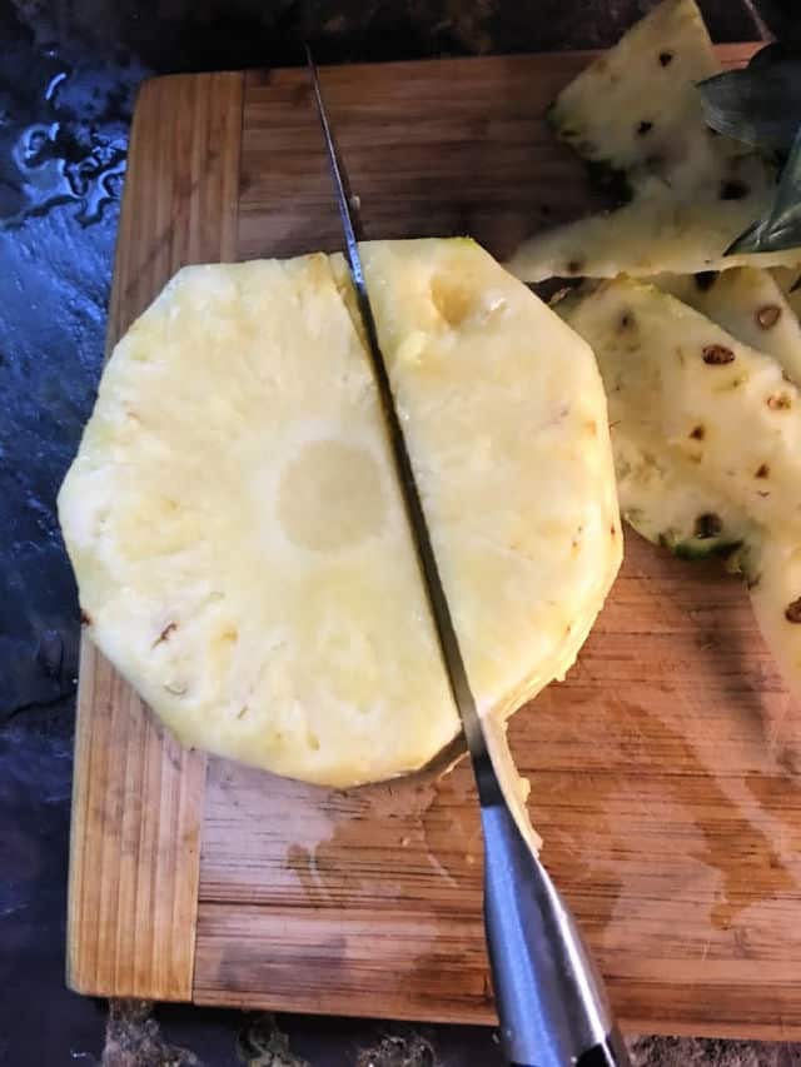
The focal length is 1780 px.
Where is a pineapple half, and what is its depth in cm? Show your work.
Pixel: (318, 514)
Edges: (89, 631), (596, 375)
Size in the image = √((596 - 89)² + (631 - 375)²) = 568 px
True size ≈ 11.5 cm
Depth = focal length × true size / size in the image = 1780 × 11.5 / 568 = 36.0 cm
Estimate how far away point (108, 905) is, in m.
0.405
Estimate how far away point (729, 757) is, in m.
0.399
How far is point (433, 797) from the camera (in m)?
0.401
